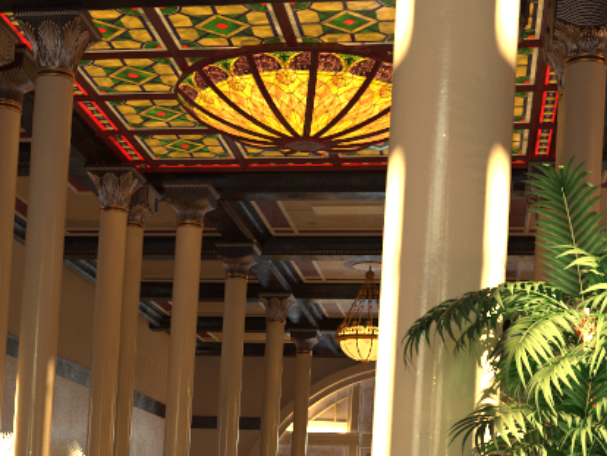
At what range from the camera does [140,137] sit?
54.8ft

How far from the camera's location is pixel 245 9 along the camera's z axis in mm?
12812

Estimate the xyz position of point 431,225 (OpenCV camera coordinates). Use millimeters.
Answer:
(350, -2, 3602)

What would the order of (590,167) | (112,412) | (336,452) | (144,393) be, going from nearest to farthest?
(590,167) → (112,412) → (144,393) → (336,452)

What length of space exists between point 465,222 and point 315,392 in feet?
97.2

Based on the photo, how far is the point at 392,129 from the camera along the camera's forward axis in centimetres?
380

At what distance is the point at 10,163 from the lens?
13.0 m

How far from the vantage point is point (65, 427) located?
23604mm

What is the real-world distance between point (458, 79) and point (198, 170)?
1435 cm

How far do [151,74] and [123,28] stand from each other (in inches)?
49.0

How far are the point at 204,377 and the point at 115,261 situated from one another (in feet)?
56.9

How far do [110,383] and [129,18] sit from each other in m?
5.20

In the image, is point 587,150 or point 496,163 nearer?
point 496,163

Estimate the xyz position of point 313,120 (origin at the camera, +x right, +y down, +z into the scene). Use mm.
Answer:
(72, -1107, 14254)

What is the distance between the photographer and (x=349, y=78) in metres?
13.7

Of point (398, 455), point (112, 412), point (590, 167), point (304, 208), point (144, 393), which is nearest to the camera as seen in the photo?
point (398, 455)

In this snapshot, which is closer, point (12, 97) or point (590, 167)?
point (590, 167)

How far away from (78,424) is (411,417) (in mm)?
21647

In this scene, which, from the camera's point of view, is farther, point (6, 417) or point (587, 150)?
point (6, 417)

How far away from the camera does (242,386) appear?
3352 centimetres

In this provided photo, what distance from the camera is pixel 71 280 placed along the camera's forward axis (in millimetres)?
24090

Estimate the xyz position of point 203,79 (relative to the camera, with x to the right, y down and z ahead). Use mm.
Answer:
(-1105, -1528, 14148)

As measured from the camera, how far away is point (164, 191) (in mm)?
17581
